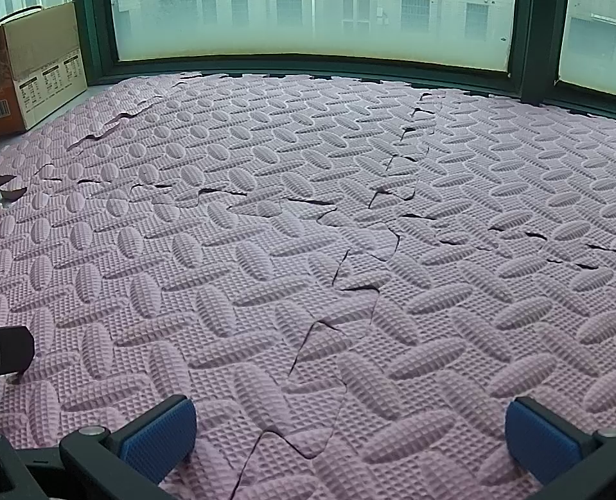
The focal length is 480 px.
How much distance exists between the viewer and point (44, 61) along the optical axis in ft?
1.748

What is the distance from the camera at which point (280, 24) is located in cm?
56.9

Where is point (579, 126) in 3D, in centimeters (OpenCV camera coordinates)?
(25.9, -12.5, 39.9)

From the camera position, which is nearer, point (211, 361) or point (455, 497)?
point (455, 497)

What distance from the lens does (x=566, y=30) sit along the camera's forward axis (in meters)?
0.444

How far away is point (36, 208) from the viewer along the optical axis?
31.0 centimetres

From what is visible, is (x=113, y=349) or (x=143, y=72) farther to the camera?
(x=143, y=72)

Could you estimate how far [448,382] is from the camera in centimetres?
16.6

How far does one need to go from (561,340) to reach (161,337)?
16.9 centimetres

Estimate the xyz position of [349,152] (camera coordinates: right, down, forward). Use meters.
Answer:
(0.029, -0.071, 0.341)

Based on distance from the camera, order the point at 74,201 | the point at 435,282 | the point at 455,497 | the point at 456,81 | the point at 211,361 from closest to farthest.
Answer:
the point at 455,497, the point at 211,361, the point at 435,282, the point at 74,201, the point at 456,81

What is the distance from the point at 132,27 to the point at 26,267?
53.6 cm

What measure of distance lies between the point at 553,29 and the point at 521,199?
28.7 centimetres

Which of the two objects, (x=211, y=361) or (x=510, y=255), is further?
(x=510, y=255)

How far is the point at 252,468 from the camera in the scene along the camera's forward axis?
0.142 m

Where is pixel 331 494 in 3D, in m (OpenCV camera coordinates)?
(0.006, 0.075, 0.133)

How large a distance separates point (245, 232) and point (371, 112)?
0.677 ft

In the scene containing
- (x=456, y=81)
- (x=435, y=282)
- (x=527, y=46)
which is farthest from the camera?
(x=456, y=81)

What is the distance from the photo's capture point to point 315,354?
18.3cm

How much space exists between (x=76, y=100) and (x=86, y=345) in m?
0.545

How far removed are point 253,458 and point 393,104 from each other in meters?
0.364

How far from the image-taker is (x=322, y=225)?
0.864 ft

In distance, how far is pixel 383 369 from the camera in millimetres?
175
